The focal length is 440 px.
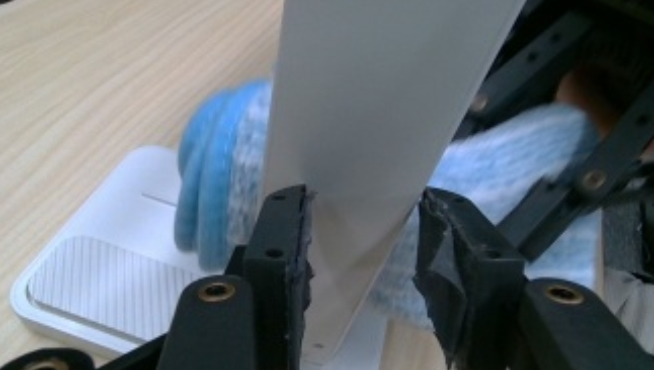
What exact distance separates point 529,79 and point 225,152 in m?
0.105

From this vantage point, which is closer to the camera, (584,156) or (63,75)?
(584,156)

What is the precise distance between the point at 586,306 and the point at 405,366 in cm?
17.2

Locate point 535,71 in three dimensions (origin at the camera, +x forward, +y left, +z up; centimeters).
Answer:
(14.7, -7.0, 3.8)

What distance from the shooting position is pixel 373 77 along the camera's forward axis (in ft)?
0.276

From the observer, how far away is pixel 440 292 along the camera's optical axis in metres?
0.084

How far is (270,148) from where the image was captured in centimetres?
9.9

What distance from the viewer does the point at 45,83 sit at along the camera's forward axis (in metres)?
0.306

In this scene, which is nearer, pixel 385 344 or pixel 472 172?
pixel 472 172

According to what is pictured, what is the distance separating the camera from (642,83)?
14.3cm

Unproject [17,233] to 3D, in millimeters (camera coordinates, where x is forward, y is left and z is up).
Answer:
(231, 164, -26)

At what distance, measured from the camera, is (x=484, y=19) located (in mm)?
74

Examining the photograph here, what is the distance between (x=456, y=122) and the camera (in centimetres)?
8.8

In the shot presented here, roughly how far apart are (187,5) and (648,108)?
37.9 centimetres

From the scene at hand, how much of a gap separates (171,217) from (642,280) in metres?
0.402

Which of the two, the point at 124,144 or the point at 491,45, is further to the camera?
the point at 124,144

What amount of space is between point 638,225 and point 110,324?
1.447 metres

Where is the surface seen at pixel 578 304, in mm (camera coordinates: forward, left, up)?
(66, -38, -18)

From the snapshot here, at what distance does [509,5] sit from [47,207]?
257 mm

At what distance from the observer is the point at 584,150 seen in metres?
0.141

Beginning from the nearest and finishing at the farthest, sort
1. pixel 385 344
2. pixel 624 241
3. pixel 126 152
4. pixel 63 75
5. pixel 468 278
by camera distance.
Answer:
pixel 468 278
pixel 385 344
pixel 126 152
pixel 63 75
pixel 624 241

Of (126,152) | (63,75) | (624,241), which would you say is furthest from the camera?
(624,241)

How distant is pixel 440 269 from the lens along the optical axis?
0.084 m
